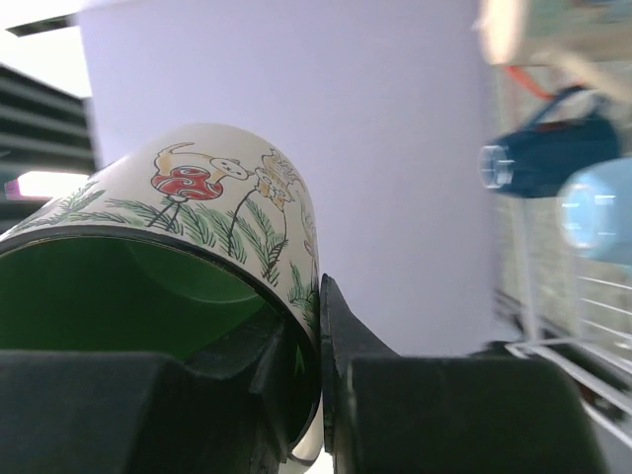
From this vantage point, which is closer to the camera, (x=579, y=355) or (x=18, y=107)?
(x=579, y=355)

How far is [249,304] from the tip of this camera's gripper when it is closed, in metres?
0.036

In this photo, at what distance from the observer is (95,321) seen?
13.9 cm

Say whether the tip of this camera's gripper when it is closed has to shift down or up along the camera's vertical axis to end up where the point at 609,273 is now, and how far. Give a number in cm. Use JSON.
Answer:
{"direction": "down", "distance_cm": 2.9}

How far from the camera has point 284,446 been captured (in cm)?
8.6

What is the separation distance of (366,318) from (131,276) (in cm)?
75.3

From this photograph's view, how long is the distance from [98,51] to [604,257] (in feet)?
3.249

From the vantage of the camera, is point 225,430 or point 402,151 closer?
point 225,430

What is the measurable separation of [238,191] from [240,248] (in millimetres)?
24

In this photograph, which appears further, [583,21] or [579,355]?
[579,355]

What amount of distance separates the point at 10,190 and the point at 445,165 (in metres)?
2.587

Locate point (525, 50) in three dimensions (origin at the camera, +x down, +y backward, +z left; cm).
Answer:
(-13.9, -28.9, -15.2)

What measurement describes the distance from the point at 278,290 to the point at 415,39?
847 mm

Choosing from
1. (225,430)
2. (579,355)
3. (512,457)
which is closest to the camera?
(512,457)

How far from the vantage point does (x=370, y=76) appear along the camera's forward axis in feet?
2.674

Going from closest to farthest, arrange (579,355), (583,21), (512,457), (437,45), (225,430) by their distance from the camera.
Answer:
(512,457) → (225,430) → (583,21) → (579,355) → (437,45)

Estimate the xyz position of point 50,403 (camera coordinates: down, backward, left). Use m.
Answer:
(0.014, -0.031, 0.022)

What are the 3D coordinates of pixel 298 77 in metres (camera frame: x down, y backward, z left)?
(-0.336, -0.824, 0.054)

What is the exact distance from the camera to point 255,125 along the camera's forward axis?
83.9 cm

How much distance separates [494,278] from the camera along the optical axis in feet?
2.768

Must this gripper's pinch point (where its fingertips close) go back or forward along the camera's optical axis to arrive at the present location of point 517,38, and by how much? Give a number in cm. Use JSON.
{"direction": "forward", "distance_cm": 13.6}

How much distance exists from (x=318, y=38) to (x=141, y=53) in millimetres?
386

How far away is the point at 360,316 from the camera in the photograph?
34.22 inches

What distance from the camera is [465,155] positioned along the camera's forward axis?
820 mm

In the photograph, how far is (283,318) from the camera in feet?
0.322

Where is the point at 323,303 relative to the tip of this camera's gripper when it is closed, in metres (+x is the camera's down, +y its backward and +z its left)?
(0.001, 0.038, -0.005)

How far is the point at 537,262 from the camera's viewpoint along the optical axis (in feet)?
2.182
